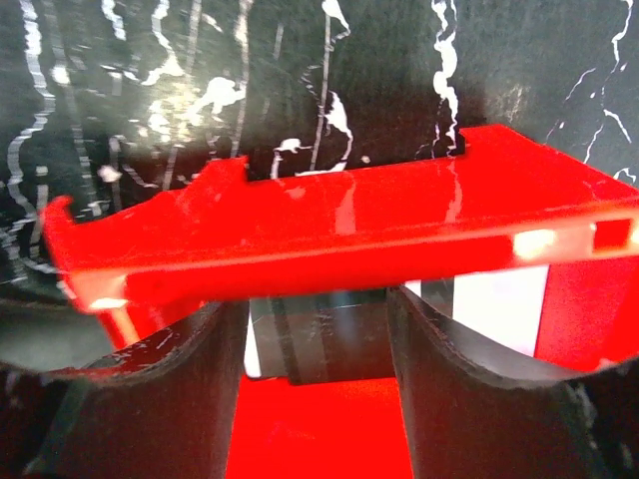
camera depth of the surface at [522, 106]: 136 millimetres.
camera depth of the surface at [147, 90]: 137 millimetres.
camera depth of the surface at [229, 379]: 116 millimetres.
